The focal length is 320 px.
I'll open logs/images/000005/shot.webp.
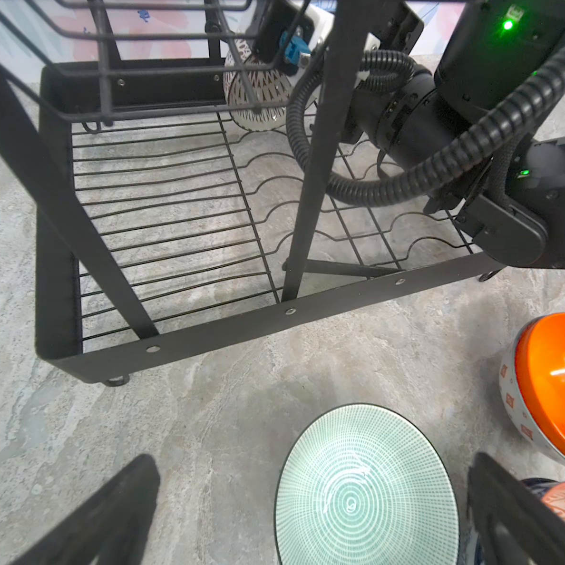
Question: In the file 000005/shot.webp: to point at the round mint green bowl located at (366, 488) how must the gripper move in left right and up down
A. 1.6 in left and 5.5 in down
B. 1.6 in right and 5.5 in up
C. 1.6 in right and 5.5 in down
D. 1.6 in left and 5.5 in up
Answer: C. 1.6 in right and 5.5 in down

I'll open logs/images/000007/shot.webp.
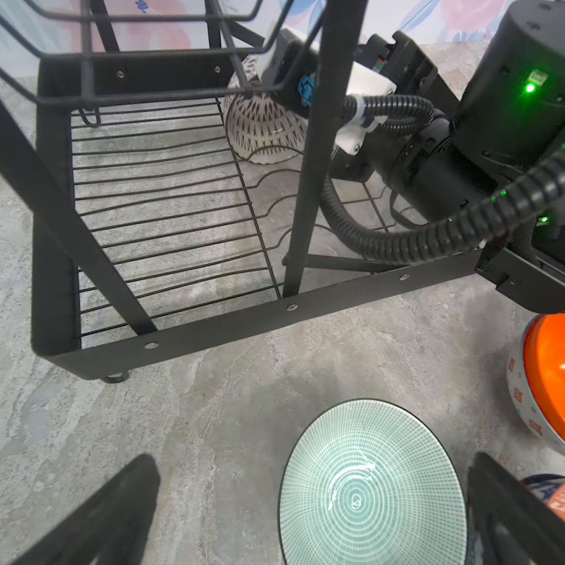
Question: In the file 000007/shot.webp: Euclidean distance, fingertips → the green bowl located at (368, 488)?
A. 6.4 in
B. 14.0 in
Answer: A. 6.4 in

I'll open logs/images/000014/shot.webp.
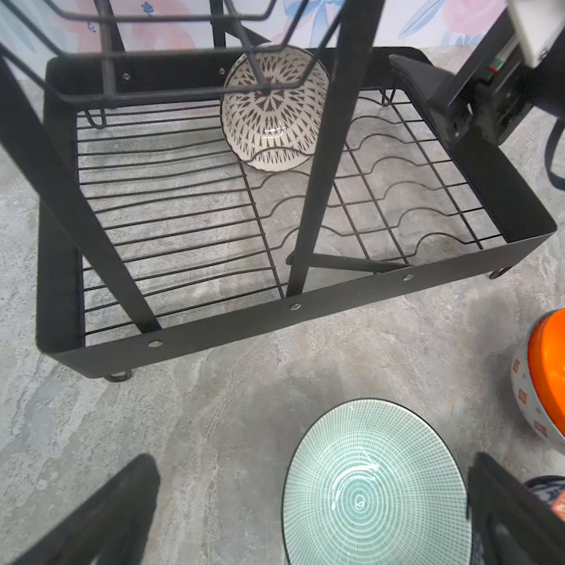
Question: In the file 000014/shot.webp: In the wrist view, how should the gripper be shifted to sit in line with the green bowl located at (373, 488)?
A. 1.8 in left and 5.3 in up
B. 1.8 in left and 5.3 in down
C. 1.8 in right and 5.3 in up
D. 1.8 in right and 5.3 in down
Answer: D. 1.8 in right and 5.3 in down

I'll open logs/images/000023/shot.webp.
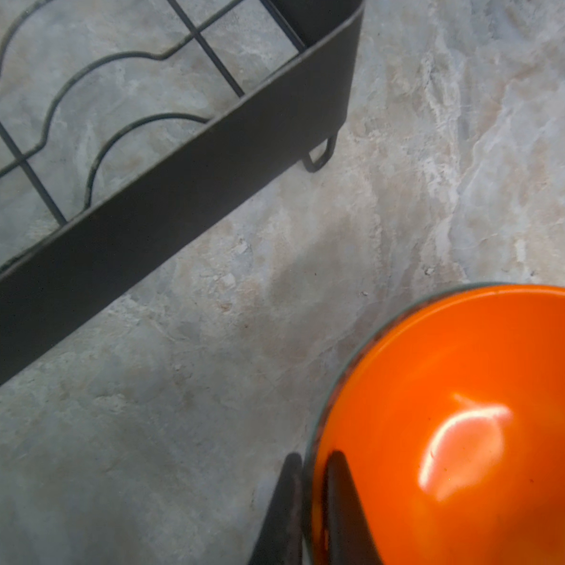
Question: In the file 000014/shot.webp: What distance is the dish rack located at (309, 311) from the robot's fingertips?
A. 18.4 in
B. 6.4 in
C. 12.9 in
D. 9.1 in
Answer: B. 6.4 in

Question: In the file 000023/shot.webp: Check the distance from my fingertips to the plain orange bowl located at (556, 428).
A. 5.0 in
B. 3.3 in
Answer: B. 3.3 in

